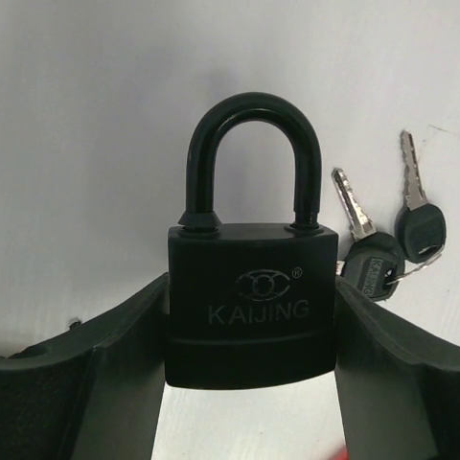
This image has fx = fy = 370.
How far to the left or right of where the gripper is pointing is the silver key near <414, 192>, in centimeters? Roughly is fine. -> right: 8
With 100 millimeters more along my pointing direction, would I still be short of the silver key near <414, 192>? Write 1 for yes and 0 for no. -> 0
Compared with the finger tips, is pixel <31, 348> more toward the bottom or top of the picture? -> bottom
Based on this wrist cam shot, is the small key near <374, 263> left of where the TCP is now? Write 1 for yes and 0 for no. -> 0
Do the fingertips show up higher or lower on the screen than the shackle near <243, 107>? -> lower
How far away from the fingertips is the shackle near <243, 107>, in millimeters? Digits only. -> 70
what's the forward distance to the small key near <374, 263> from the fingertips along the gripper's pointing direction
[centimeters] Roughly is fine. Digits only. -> 2
